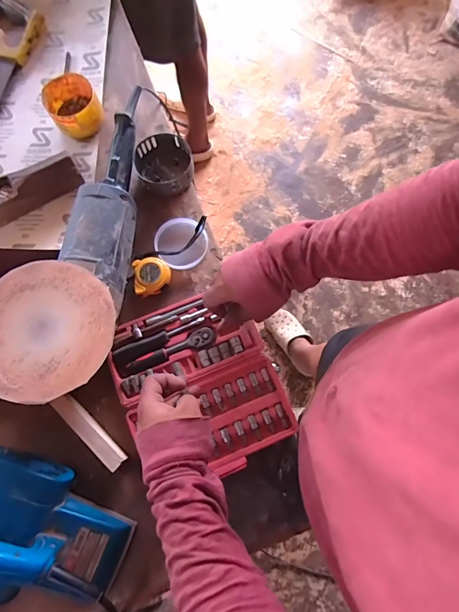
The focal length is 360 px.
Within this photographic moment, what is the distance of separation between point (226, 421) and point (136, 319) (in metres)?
0.214

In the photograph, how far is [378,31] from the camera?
1.687 metres

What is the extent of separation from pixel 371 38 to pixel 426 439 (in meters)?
2.047

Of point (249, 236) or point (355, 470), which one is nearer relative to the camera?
point (355, 470)

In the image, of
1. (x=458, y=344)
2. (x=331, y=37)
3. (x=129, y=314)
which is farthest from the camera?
(x=331, y=37)

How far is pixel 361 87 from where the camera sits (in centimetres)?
165.0

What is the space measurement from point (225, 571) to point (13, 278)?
1.336ft

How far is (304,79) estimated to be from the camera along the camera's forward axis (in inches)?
65.32

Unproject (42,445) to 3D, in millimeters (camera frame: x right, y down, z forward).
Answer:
(-293, 220, 559)

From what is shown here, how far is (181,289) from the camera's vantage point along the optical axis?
612mm

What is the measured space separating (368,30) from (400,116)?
1.589 ft

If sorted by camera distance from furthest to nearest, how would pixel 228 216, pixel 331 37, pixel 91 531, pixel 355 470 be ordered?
pixel 331 37, pixel 228 216, pixel 91 531, pixel 355 470

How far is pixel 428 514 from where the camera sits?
19.7 cm

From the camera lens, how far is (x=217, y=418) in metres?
0.541

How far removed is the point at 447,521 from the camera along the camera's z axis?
185 millimetres

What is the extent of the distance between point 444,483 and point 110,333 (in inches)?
14.32

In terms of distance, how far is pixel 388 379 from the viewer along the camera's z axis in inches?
12.47

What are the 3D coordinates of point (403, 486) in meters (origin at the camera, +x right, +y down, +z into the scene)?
(0.110, 0.115, 0.226)

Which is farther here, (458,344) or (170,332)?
(170,332)

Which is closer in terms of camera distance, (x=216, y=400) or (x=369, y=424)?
(x=369, y=424)

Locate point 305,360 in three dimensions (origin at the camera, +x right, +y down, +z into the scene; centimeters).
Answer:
(26.7, 19.2, 124.9)

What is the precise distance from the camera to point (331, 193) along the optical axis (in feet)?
5.016

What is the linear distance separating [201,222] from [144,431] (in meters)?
0.362
